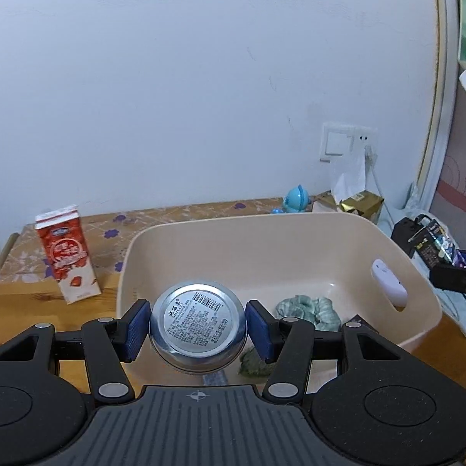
Which object lies further away from the lens, the round silver tin or the wooden table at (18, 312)?
Answer: the wooden table
I'd like the distance from the camera to the beige tub. (in millimetres)
Answer: 338 mm
Quick check: how far is the beige tub at (284, 231) from the wooden table? (in millimetres)
Answer: 384 mm
What's the actual width across the round silver tin? (in millimetres)
Answer: 44 mm
